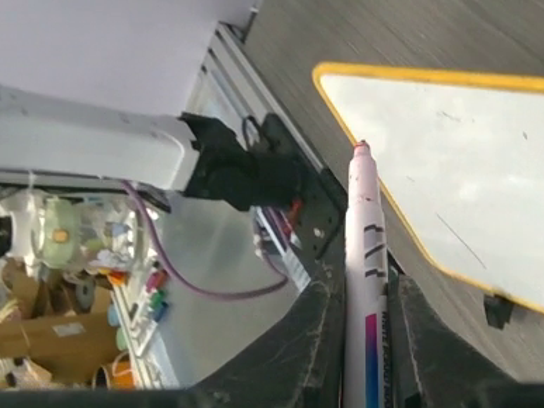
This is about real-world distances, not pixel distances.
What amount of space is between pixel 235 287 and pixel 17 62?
40.0cm

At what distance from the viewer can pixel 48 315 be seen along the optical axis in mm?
3223

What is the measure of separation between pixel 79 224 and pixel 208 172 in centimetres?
46.6

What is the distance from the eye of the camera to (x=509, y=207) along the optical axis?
0.333m

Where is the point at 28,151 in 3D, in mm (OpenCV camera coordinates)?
(-194, -43, 538)

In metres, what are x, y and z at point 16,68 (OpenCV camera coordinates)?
(-0.321, -0.174, 0.848)

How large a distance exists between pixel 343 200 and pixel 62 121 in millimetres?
277

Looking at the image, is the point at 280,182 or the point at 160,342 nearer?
the point at 280,182

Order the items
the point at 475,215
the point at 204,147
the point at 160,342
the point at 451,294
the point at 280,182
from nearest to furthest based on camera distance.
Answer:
the point at 475,215 < the point at 451,294 < the point at 204,147 < the point at 280,182 < the point at 160,342

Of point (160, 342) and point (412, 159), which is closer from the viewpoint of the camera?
point (412, 159)

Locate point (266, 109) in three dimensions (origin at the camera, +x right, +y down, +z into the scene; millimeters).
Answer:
(-3, -120, 783)

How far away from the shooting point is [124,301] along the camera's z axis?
1151 mm

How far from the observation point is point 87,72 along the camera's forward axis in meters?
0.888

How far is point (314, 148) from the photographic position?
27.60 inches

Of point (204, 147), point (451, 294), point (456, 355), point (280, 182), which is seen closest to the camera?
point (456, 355)

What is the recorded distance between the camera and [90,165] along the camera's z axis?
22.47 inches

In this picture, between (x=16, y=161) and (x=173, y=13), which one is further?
(x=173, y=13)

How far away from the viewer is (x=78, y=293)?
3.272 meters

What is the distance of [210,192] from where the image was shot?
24.76 inches

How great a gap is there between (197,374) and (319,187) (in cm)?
39.5

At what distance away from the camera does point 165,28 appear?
34.75 inches

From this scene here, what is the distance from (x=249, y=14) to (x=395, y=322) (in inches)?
33.63

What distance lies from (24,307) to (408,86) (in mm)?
3275
